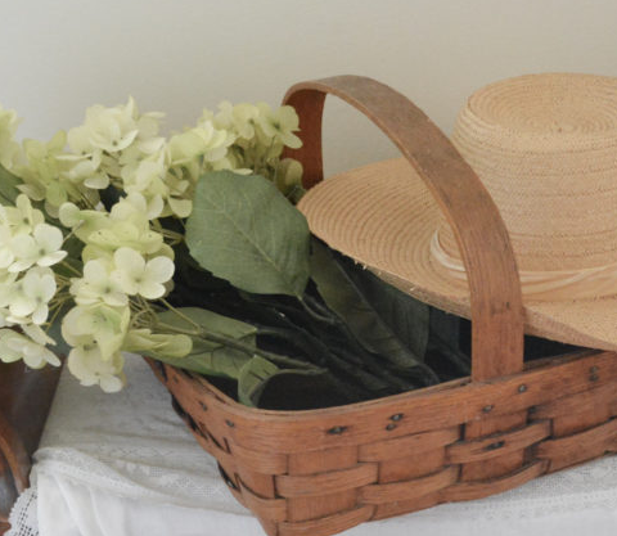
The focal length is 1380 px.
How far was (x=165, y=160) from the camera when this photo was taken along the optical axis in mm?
1228

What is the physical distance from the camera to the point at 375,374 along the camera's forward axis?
1250 millimetres

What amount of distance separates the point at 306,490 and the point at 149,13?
66cm

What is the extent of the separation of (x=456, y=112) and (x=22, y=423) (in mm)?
617

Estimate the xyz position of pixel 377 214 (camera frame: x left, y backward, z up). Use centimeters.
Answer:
(-7, -135, 5)

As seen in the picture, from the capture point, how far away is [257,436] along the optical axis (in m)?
1.10

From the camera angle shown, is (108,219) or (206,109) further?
(206,109)

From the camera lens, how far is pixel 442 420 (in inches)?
44.6

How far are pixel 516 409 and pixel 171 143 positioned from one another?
0.38 metres

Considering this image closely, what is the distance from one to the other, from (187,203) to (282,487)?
267 millimetres

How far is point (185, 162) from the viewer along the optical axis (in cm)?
124

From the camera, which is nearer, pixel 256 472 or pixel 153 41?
pixel 256 472

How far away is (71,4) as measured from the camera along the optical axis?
1554 millimetres

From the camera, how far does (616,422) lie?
122 cm

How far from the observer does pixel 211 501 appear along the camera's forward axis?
123 centimetres

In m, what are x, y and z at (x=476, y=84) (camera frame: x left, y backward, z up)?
(-0.19, -1.57, 0.21)

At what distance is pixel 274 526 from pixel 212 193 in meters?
0.29

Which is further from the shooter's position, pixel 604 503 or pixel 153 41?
pixel 153 41

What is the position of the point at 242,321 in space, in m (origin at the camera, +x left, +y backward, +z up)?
(0.06, -1.24, -0.05)

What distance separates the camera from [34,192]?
1260 millimetres

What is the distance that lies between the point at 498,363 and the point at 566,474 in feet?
0.51
